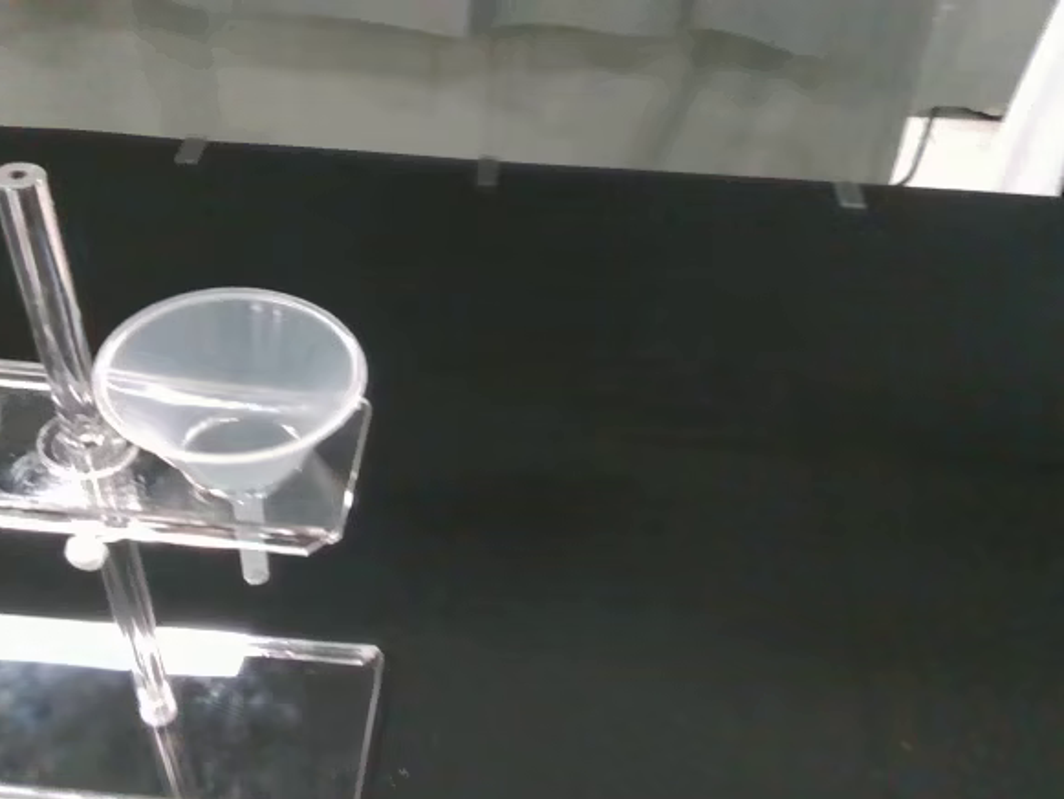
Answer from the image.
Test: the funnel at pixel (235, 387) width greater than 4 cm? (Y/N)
Y
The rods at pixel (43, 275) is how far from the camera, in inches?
about 14.6 in
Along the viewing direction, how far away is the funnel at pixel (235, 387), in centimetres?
about 41.3 cm
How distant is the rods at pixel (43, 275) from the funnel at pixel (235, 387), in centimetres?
about 7.6 cm
